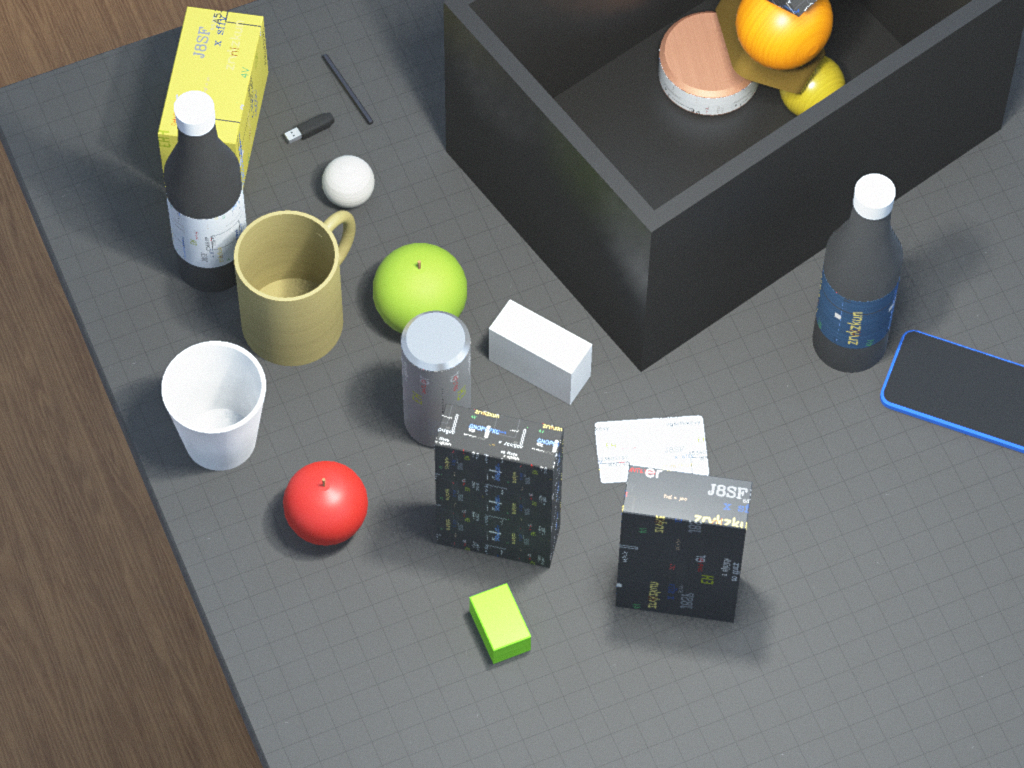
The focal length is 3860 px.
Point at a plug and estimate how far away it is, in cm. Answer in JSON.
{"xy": [310, 127], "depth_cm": 318.3}
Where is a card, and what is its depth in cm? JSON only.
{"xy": [651, 446], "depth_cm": 305.6}
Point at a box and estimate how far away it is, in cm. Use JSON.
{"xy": [682, 543], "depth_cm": 287.6}
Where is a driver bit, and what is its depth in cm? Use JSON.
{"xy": [347, 89], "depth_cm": 320.9}
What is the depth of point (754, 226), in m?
3.02
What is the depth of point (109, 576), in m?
3.74
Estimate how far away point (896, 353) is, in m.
3.09
